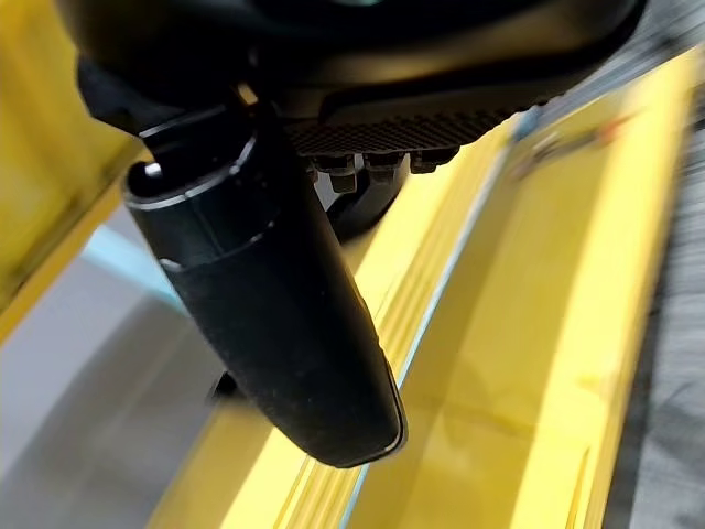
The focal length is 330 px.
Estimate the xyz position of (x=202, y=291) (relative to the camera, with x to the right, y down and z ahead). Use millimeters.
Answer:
(-26, 3, 58)

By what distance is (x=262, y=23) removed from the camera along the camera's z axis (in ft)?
0.155

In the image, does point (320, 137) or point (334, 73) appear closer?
point (334, 73)

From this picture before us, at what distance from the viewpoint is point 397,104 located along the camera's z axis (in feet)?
0.186

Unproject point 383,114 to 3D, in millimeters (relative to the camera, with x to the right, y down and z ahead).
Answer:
(6, -29, 60)

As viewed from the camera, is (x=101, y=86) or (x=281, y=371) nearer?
(x=101, y=86)

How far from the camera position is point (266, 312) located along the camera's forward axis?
0.061 m

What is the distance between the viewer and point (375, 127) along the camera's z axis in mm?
65

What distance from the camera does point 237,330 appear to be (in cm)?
6.2

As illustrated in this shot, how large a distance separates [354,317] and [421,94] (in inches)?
1.74

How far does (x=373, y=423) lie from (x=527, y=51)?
0.082 m

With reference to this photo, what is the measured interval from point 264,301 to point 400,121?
0.042m

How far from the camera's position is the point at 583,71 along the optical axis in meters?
0.051

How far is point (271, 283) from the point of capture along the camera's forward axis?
5.8cm

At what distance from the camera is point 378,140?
72 millimetres

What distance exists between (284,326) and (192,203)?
1.06 inches

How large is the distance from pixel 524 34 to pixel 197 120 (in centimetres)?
4.8

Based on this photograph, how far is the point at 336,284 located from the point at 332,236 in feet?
0.035

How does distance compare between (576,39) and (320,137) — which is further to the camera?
(320,137)

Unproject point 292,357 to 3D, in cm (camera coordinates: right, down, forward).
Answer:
(-1.2, 1.7, 6.7)

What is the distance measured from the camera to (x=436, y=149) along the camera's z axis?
0.290 ft
